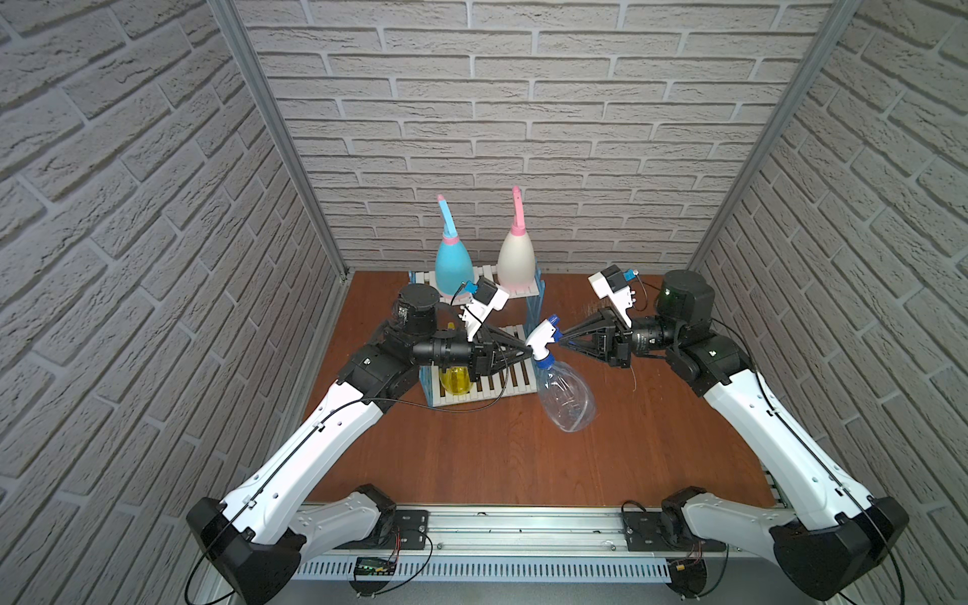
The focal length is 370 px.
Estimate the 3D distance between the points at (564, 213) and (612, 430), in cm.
62.5
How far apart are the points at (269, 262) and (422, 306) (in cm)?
60.4
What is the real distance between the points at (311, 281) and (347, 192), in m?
0.282
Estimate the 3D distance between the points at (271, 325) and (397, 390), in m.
0.590
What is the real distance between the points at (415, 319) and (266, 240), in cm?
60.3
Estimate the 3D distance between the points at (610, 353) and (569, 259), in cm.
71.7
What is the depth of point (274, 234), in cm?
89.5
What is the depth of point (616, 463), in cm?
84.9
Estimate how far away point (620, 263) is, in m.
1.263
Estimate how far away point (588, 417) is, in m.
0.623
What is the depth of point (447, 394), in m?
0.930
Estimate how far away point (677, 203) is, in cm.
106.6
